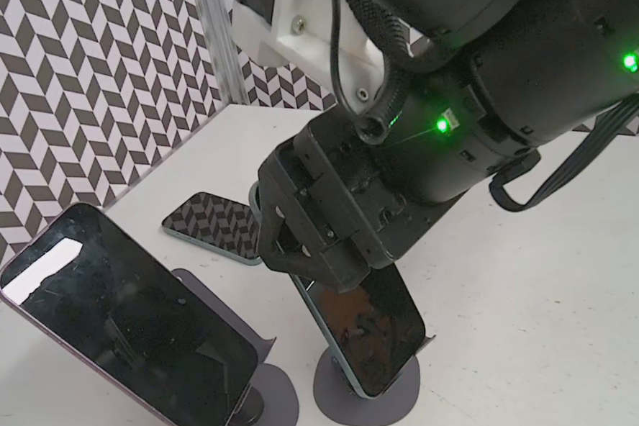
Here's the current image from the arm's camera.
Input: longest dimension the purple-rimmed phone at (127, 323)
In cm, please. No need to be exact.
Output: 15
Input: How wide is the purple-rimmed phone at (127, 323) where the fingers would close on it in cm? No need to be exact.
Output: 7
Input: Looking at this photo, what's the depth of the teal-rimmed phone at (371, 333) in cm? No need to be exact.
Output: 32
